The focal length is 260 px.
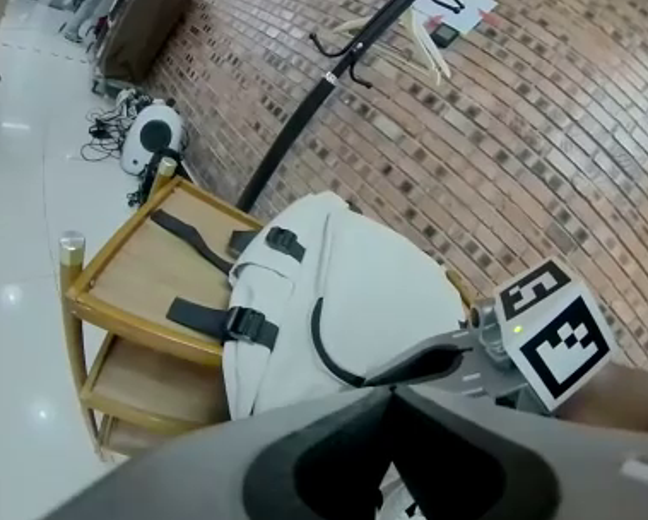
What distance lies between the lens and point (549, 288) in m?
0.12

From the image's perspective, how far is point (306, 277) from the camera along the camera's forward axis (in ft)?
1.06

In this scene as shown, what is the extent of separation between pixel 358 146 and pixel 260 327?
882 millimetres

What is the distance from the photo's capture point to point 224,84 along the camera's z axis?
1.35 meters

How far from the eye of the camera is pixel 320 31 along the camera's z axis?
100.2cm

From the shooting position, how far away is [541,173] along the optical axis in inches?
24.45

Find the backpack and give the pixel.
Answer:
[344,296]

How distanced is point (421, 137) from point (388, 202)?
0.870ft

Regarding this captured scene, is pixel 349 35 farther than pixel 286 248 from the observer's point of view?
Yes

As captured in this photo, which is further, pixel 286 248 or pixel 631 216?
pixel 631 216

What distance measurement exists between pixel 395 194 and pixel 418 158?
153mm

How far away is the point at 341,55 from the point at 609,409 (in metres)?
0.88

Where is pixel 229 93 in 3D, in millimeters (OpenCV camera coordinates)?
(-562, -914, 1330)

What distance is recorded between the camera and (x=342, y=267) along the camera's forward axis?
346mm

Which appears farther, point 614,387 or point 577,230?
point 577,230

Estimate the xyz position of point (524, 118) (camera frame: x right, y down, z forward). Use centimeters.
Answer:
(63.2, -48.8, 62.6)

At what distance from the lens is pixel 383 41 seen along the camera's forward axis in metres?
0.85

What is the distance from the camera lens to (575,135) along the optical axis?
1.766 feet
